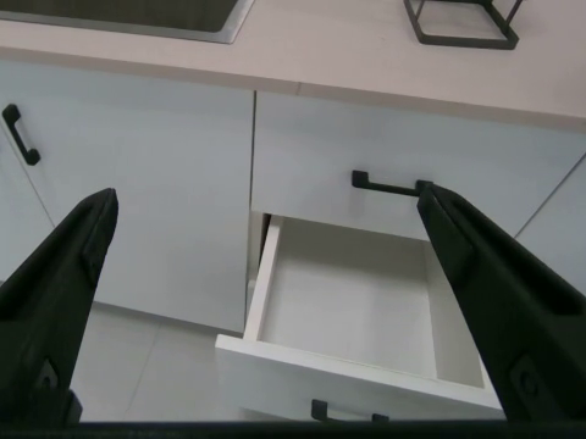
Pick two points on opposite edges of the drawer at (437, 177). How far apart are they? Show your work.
True span ≈ 37.1 cm
Opposite edges: (254, 153), (549, 192)
Span in the image = √((549 − 254)² + (192 − 153)²) = 298 px
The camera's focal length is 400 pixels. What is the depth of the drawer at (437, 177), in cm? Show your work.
Distance = focal length × true span ÷ span in the image = 400 × 37.1 ÷ 298 = 49.8 cm
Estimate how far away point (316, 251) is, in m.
0.789
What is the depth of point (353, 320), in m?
0.703
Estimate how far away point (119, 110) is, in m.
0.535
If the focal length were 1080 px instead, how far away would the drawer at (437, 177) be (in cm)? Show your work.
Distance = focal length × true span ÷ span in the image = 1080 × 37.1 ÷ 298 = 134.5 cm
